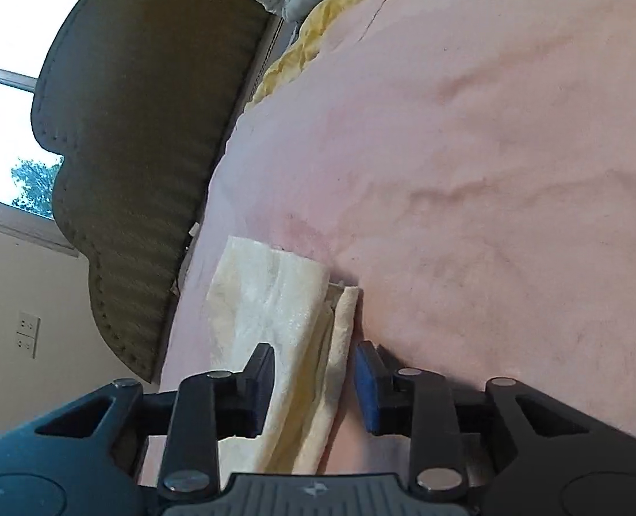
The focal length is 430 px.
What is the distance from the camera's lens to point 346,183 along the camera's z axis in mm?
211

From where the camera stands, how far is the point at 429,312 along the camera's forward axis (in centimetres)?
13.2

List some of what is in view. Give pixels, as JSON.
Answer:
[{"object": "pants", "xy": [284, 322]}]

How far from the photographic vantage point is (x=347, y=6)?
37.6 cm

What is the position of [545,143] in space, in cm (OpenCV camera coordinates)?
(6.2, -3.1, 10.3)

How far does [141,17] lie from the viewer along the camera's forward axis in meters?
1.328

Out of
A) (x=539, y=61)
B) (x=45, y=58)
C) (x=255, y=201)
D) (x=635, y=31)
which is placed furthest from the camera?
(x=45, y=58)

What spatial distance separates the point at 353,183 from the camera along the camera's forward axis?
0.203 m

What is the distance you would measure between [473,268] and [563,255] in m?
0.031

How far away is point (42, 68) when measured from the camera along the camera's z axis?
1.239 metres

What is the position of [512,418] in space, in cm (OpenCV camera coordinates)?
(3.6, 2.9, 6.9)

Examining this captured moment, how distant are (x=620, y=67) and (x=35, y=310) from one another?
1.718 meters

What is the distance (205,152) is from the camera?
57.70 inches

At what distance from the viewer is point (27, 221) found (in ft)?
4.384

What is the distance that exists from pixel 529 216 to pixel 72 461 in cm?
11.5

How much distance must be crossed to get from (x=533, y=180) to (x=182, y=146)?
148.0cm

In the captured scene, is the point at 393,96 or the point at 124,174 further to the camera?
the point at 124,174
